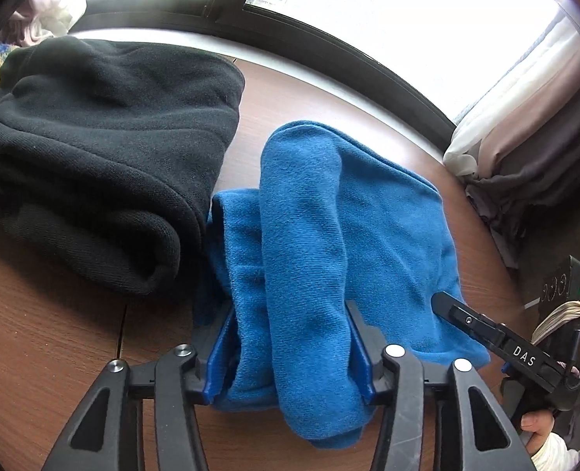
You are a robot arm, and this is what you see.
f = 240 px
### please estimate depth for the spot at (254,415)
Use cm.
10.2 centimeters.

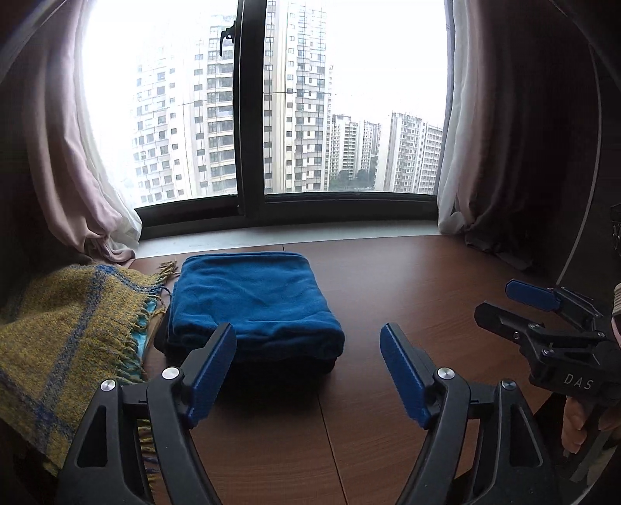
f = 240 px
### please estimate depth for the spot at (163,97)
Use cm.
47.7 centimeters.

